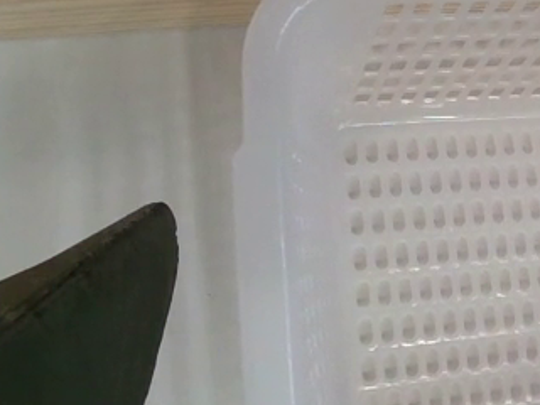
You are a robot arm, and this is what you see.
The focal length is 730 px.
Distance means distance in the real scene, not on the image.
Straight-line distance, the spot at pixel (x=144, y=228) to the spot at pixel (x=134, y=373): 1.0 inches.
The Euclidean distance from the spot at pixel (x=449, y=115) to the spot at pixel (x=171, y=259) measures 8.4 inches.
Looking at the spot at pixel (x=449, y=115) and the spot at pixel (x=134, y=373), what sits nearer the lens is the spot at pixel (x=134, y=373).
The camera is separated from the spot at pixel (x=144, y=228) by 5.4 inches.
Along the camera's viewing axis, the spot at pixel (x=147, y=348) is 5.5 inches out.
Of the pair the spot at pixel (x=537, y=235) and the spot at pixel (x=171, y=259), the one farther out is the spot at pixel (x=537, y=235).
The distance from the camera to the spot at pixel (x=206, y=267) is 12.7 inches.
